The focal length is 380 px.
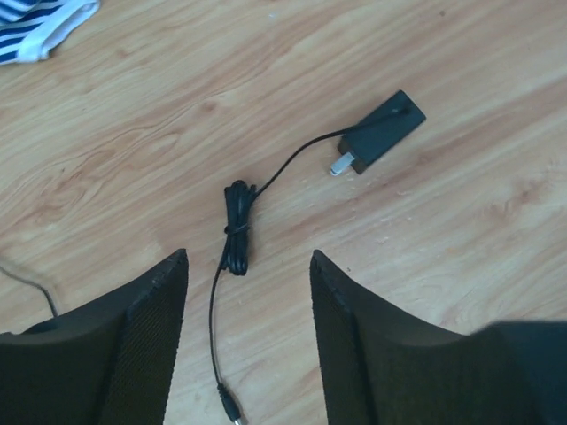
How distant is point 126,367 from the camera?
0.083m

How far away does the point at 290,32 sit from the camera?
0.284 meters

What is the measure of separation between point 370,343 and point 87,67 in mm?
311

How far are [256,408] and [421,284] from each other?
14.4cm

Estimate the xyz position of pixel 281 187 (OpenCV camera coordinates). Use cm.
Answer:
(-0.2, -1.8, 27.6)

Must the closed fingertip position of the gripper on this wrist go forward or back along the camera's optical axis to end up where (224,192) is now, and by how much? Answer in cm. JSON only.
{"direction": "forward", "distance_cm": 12.1}

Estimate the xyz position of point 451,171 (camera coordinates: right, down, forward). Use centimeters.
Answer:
(11.7, -2.9, 27.2)

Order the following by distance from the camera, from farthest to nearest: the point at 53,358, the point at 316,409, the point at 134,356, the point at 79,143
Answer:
the point at 79,143 → the point at 316,409 → the point at 134,356 → the point at 53,358

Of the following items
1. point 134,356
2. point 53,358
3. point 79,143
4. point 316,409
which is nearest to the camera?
point 53,358

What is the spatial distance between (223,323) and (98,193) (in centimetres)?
13.6

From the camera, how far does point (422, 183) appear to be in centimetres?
27.2

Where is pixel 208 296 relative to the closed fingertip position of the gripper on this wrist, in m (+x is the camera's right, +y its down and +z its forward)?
(-0.041, 0.042, 0.124)

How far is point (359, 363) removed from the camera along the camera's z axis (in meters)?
0.073

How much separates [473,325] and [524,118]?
5.81 inches

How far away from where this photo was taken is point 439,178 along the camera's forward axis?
0.272m

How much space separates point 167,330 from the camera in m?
0.117

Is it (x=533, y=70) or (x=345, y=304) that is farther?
(x=533, y=70)

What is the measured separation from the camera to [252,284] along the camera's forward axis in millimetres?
272

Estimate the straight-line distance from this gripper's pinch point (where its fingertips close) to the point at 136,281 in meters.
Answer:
0.050

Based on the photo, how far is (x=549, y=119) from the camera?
271 mm

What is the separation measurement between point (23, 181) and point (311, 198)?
22.3 cm

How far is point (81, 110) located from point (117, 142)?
41mm

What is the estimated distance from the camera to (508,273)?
0.265 metres

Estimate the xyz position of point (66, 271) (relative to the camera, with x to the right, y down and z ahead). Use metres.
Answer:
(-0.165, 0.045, 0.279)

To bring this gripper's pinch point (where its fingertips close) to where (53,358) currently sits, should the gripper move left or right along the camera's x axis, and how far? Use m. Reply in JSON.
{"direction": "left", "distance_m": 0.020}

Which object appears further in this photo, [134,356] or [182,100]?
[182,100]

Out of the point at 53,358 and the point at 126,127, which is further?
the point at 126,127
